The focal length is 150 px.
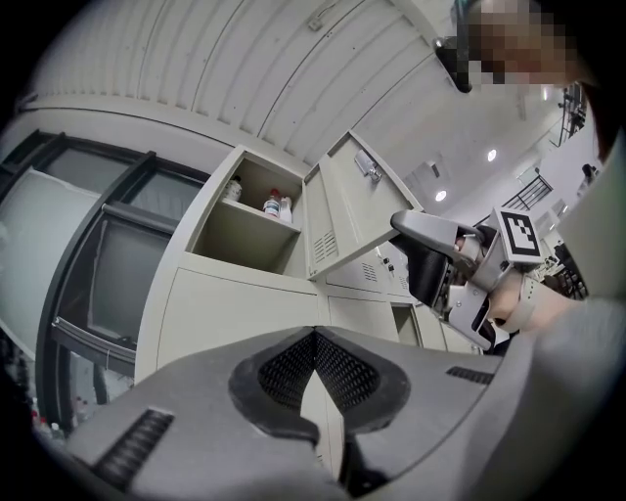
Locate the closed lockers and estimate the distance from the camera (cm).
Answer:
(236,314), 20.2 cm

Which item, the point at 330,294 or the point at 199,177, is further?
the point at 199,177

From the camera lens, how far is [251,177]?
50.6 centimetres

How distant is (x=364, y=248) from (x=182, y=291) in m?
0.291

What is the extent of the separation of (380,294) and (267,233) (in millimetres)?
425

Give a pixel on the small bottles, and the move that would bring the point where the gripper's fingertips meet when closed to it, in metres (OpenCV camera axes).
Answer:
[275, 206], offset (-0.150, -0.218, 0.409)

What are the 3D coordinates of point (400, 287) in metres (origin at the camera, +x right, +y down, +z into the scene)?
(0.390, 0.160, 0.601)

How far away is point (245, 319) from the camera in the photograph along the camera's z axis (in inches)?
8.11

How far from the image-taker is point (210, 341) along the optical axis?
0.528ft

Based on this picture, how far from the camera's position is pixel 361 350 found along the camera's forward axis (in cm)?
6.8

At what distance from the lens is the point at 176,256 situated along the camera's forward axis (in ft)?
0.598

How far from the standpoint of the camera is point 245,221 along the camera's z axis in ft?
1.329

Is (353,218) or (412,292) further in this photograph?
(353,218)

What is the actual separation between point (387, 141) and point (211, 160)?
1758 millimetres

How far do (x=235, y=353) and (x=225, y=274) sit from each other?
19.4 centimetres

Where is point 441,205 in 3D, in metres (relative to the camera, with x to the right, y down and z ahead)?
(5.187, -1.869, 4.761)

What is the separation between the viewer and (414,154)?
1.200 metres

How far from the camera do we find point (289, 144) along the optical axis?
1300 millimetres

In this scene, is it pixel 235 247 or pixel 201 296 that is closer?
pixel 201 296
